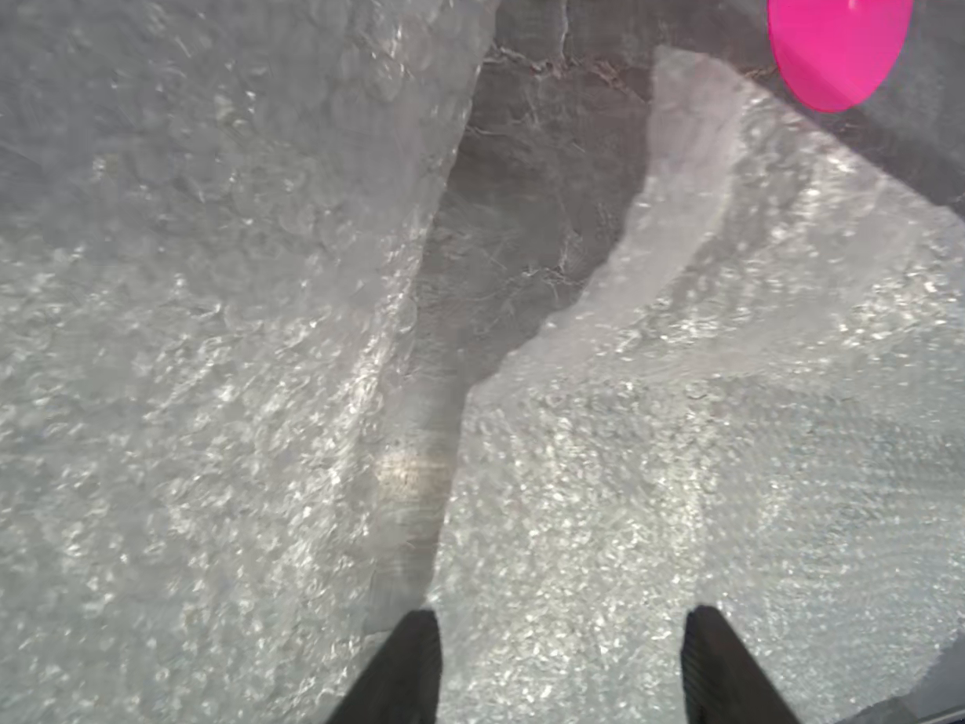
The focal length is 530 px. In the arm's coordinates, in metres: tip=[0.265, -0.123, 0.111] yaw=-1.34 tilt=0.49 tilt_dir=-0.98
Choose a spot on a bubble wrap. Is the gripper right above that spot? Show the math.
Bubble wrap: pixel (745, 440)
Where the gripper would land: (423, 423)
Gap right in the picture ~ 0.143 m
Gap up in the picture ~ -0.035 m
Picture right, in the arm's axes = (cos(yaw), sin(yaw)) = (cos(-1.34), sin(-1.34)) = (0.229, -0.973)
Picture up, in the arm's axes = (-sin(yaw), cos(yaw)) = (0.973, 0.229)
Move = gap right * picture right + gap up * picture up = 0.143 * (0.229, -0.973) + (-0.035) * (0.973, 0.229) = (-0.001, -0.147) m
Goal = tip + move = (0.265, -0.123) + (-0.001, -0.147) = (0.264, -0.270) m
Length of the move = sqrt((-0.001)**2 + (-0.147)**2) = 0.147 m
Lined up (within 0.02 m)? 0.147 >= 0.02, so no
